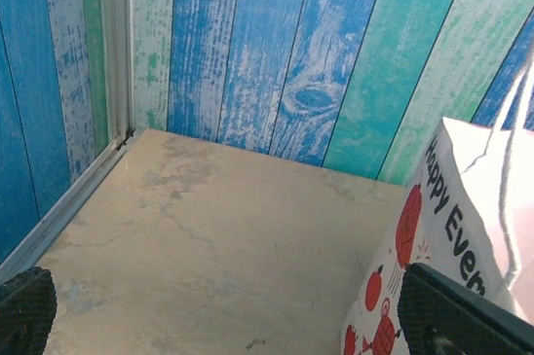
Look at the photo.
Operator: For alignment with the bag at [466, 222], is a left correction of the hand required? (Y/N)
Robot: N.
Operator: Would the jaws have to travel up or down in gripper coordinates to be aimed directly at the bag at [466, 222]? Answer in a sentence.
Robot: It's down.
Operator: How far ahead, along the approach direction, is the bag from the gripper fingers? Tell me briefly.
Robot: 7.9 cm from the fingertips.
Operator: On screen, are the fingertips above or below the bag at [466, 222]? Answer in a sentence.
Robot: In the 2D image, the fingertips are below the bag at [466, 222].
